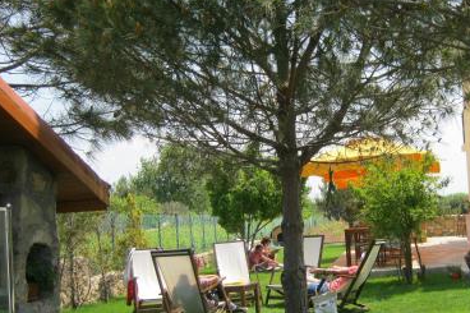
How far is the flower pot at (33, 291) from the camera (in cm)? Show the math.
Edges: (33, 282), (33, 301)
Real span: about 14.3 cm
Apparent span = 301 - 282 = 19 px
Focal length: about 730 px
Distance from the camera = focal length * real span / apparent span = 730 * 14.3 / 19 = 549.4 cm
